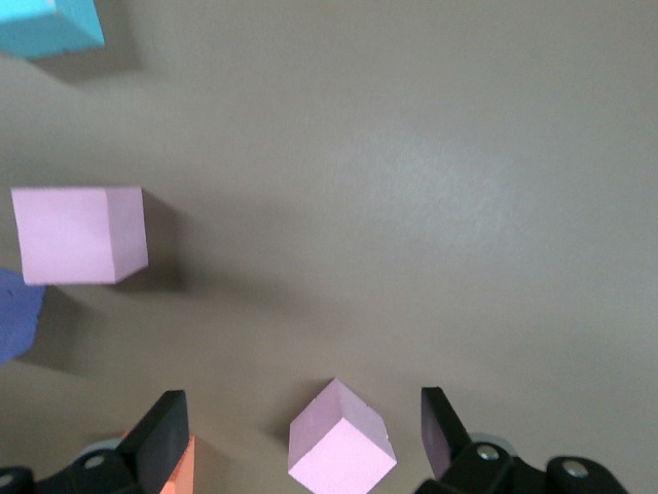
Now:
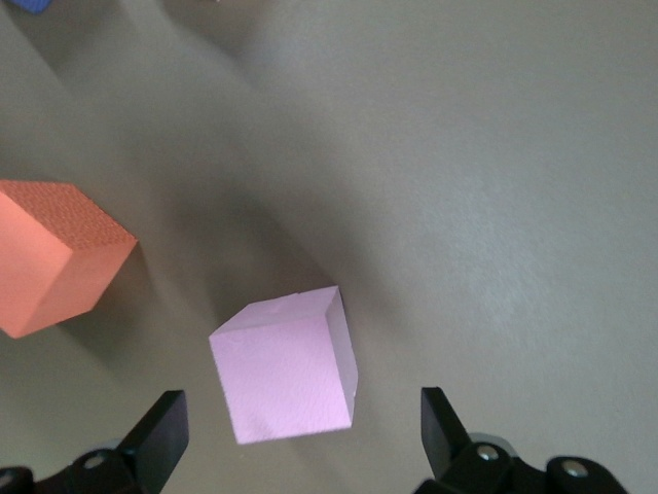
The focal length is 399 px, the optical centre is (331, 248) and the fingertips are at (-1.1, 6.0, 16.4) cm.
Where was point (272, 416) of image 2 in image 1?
[352, 486]
